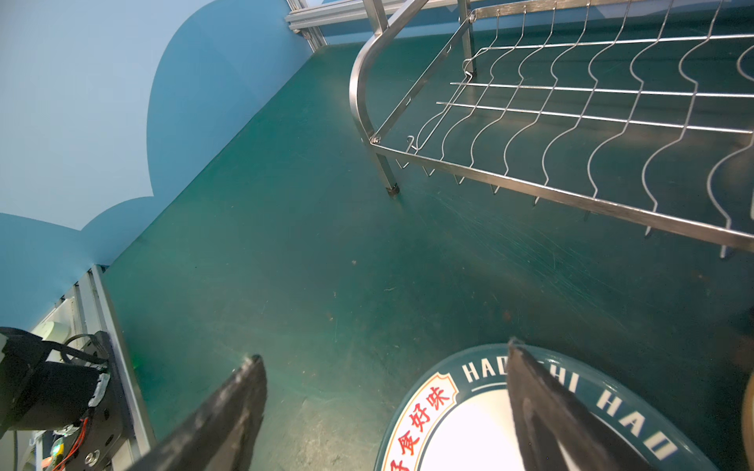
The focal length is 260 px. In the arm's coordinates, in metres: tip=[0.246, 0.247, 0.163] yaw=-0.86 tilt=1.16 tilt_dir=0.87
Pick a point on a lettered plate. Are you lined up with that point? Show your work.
Lettered plate: at (451, 429)
Spot straight below the gripper: (446, 413)
Error right in the picture: about 0.001 m
Error up in the picture: about -0.009 m
Picture right, in the arm's axes = (cos(yaw), sin(yaw)) = (cos(-0.86), sin(-0.86)) = (0.652, -0.758)
Picture up, in the arm's axes = (-sin(yaw), cos(yaw)) = (0.758, 0.652)
Move = error right * picture right + error up * picture up = 0.001 * (0.652, -0.758) + (-0.009) * (0.758, 0.652) = (-0.006, -0.007) m
Target = tip + move = (0.246, 0.247) + (-0.006, -0.007) = (0.240, 0.240) m
Length of the move = sqrt((-0.006)^2 + (-0.007)^2) = 0.009 m
Lined up (within 0.02 m)? 0.009 < 0.02, so yes
